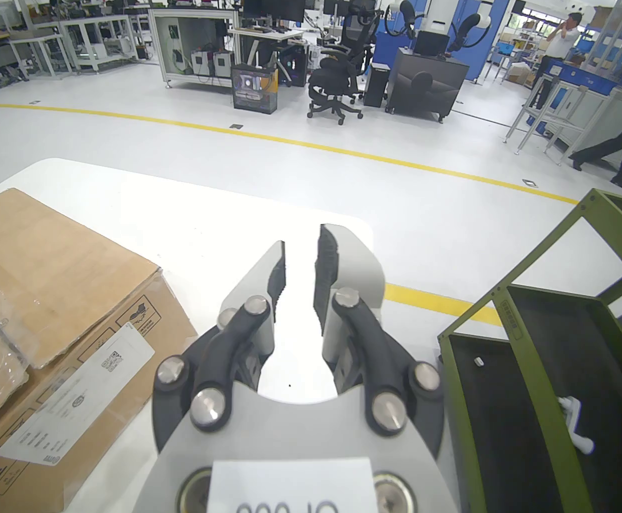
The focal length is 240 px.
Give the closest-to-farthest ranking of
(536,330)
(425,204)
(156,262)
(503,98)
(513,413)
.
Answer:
(156,262) < (536,330) < (513,413) < (425,204) < (503,98)

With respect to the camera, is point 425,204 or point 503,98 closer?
point 425,204

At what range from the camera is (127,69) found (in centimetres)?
296.1

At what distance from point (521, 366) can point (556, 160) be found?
11.306 feet

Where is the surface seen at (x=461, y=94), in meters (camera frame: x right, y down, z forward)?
(2.490, -2.667, 3.732)

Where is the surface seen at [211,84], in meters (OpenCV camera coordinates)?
(-1.240, -2.114, 2.742)

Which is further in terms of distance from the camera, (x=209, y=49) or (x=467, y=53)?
(x=467, y=53)

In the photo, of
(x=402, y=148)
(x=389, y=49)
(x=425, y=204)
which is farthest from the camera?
(x=389, y=49)

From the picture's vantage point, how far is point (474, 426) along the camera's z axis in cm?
73.7

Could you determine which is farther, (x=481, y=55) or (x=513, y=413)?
(x=481, y=55)

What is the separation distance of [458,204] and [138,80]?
3.834 meters

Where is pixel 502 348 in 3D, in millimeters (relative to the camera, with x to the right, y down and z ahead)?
(746, 361, 930)

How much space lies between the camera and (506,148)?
258.5 centimetres

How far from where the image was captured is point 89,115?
2011 mm

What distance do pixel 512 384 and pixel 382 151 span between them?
75.48 inches

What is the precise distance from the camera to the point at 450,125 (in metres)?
2.771

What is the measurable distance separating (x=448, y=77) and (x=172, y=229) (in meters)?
3.625

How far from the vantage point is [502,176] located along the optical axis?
83.48 inches

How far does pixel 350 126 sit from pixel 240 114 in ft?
3.678

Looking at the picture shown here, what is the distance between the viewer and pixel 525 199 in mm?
1931

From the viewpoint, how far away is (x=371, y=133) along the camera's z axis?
7.748 ft

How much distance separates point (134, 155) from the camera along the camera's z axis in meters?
1.663

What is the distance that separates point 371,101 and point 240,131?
1.897 m
